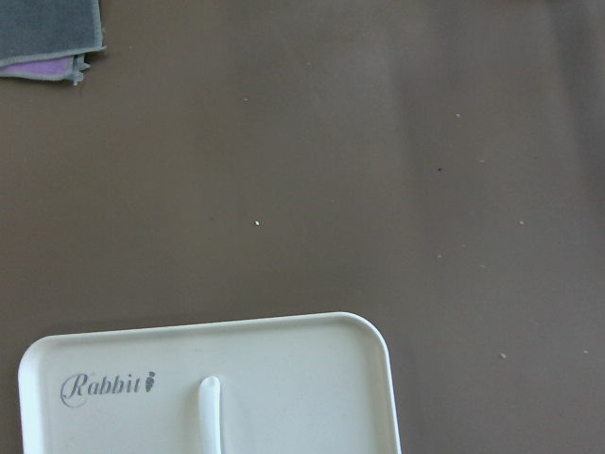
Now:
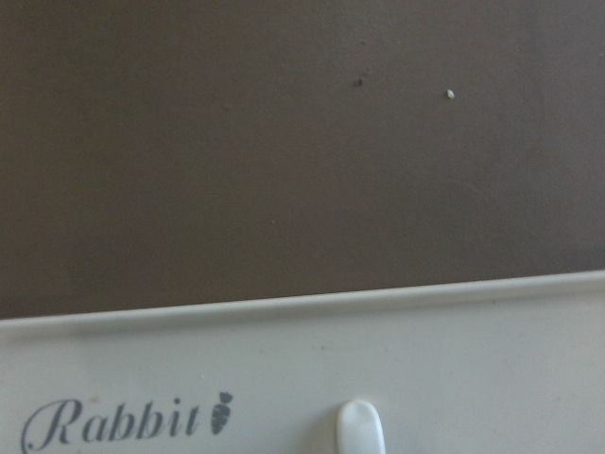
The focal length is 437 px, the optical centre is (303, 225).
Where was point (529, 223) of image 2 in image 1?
[296, 288]
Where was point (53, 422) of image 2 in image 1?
[74, 384]
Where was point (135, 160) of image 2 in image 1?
[110, 258]
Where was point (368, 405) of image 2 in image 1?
[215, 378]
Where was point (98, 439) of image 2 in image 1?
[95, 393]
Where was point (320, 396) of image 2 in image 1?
[195, 374]
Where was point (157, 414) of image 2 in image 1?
[121, 382]
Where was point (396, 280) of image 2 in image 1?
[232, 317]
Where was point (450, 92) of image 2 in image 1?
[257, 222]
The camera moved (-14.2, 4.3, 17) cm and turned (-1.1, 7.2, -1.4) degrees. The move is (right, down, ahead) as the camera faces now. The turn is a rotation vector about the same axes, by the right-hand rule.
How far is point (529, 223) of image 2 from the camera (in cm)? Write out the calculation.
Match in image 1: (296, 288)
Lens distortion: small
With the camera's turn undone = (296, 288) rotated by (1.1, -7.2, 1.4) degrees = (239, 279)
Shift in x = 239 - 529 = -290 px
Pixels from centre = 239 - 303 = -64 px
Depth = (focal length * move right - pixels from centre * move ahead) / shift = (437 * (-14.2) - (-64) * 17) / (-290) = (-6205.4 - (-1088)) / (-290) = -5117.4 / (-290) = 17.6 cm
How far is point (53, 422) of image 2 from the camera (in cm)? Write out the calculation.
Match in image 1: (74, 384)
Lens distortion: small
With the camera's turn undone = (74, 384) rotated by (1.1, -7.2, 1.4) degrees = (-4, 380)
Shift in x = -4 - 53 = -57 px
Pixels from centre = -4 - 303 = -307 px
Depth = (focal length * move right - pixels from centre * move ahead) / shift = (437 * (-14.2) - (-307) * 17) / (-57) = (-6205.4 - (-5219)) / (-57) = -986.4 / (-57) = 17.3 cm
